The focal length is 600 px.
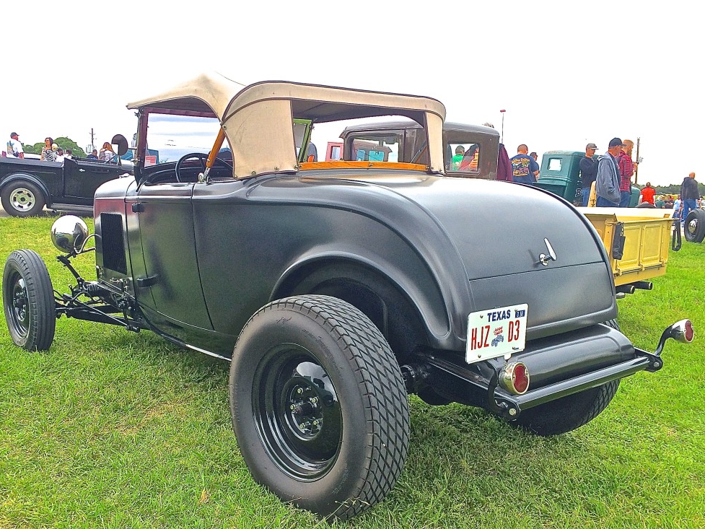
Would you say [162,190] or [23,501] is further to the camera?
[162,190]

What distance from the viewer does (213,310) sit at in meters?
3.05

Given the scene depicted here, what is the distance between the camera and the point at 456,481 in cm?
256

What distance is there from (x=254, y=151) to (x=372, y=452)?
160cm

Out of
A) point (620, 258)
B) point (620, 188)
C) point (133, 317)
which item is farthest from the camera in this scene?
point (620, 188)

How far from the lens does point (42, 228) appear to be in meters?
9.95

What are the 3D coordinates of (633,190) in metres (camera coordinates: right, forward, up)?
(6.82, 14.49, 1.81)

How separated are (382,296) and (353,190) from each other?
45 centimetres

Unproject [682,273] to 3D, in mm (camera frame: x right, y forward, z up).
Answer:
(4398, 7964, -125)

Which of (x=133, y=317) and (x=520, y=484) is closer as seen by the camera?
(x=520, y=484)

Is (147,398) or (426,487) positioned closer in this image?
(426,487)

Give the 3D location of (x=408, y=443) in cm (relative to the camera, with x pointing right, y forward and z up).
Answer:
(19, 203, -61)

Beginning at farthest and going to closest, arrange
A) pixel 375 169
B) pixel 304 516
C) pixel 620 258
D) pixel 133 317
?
1. pixel 620 258
2. pixel 133 317
3. pixel 375 169
4. pixel 304 516

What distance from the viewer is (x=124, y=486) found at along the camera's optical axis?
2.45 m

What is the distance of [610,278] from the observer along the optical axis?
108 inches

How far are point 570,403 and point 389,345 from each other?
44.0 inches

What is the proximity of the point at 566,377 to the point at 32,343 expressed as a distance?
339 centimetres

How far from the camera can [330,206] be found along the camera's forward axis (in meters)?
2.42

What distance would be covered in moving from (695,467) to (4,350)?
4172mm

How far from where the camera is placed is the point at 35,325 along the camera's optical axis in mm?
3911

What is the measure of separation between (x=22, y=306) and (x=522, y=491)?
3.58 metres

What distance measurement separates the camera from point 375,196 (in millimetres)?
2329

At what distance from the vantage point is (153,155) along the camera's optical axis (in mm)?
3756
